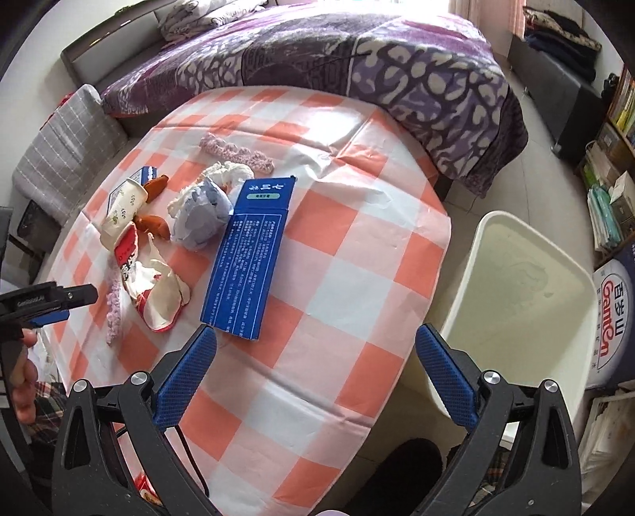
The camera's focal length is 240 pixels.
How far off is the point at (266,326) from whoever took this picture? -> 0.202 m
How much deeper does the point at (345,114) sit in the image than the point at (142,227)? -> 0.065 m
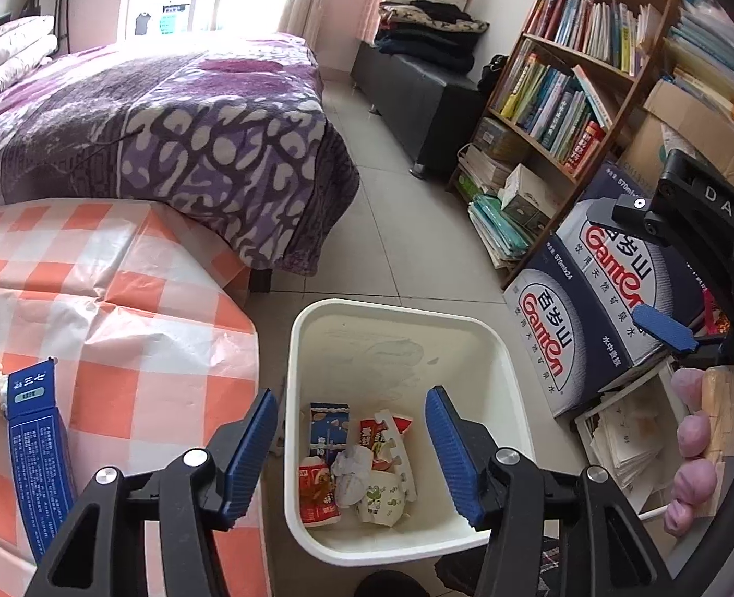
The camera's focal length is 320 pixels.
How far off is the point at (368,51) from whoever took this picture? -> 1.548 m
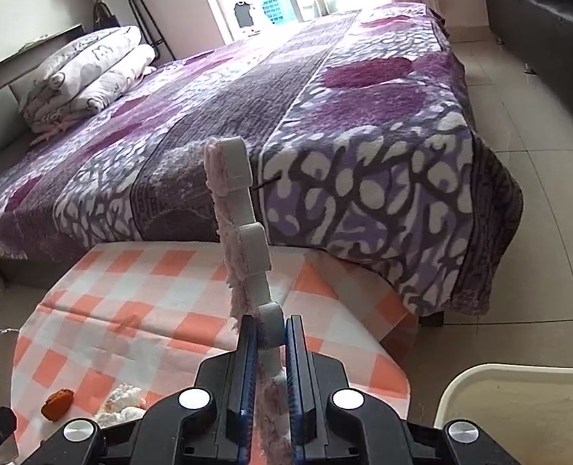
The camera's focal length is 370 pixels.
How far off is the point at (80,93) from whoever took this picture? -> 1.502 m
